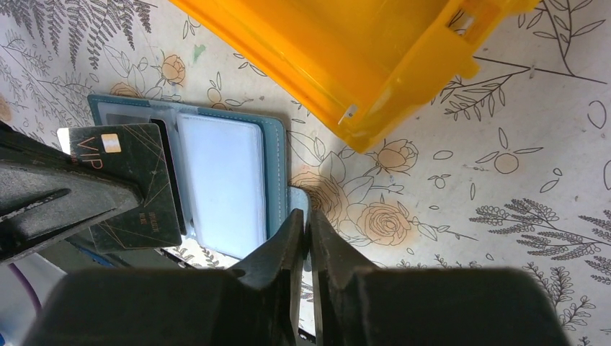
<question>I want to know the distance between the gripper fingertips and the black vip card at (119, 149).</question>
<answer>4.7 inches away.</answer>
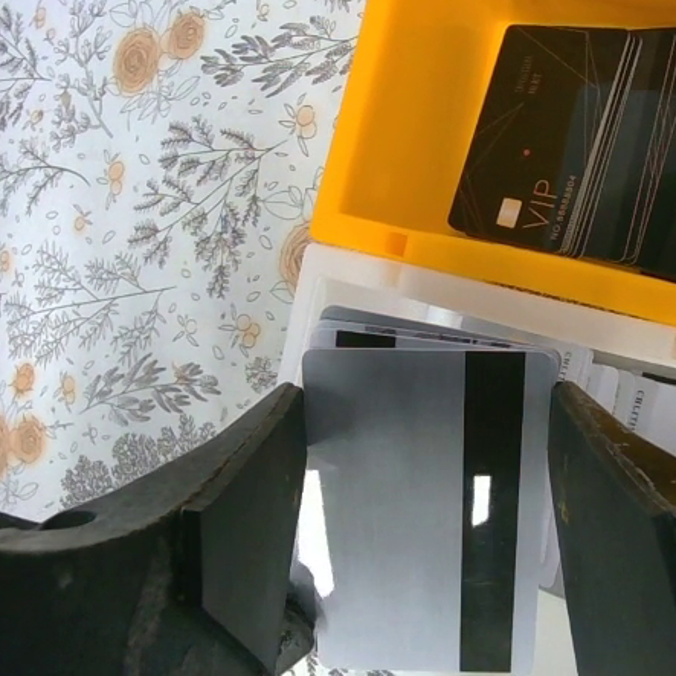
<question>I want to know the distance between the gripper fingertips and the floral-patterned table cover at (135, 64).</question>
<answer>13.2 inches away.</answer>
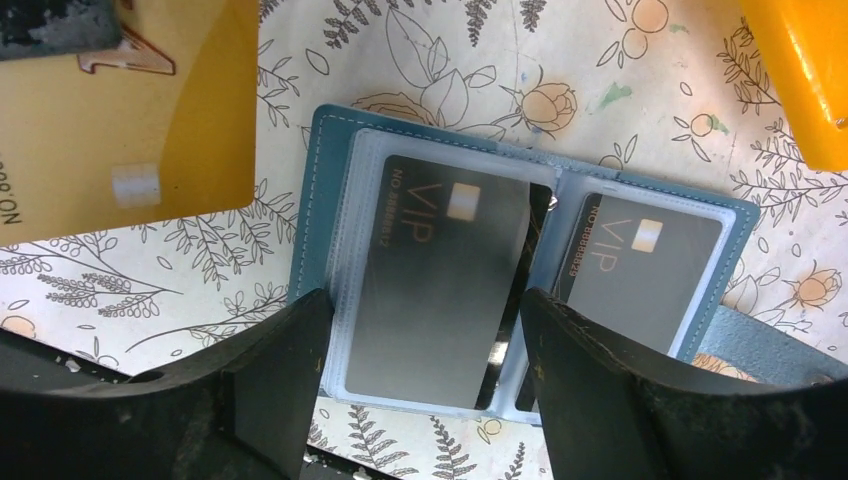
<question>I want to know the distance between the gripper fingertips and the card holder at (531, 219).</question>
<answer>1.7 inches away.</answer>
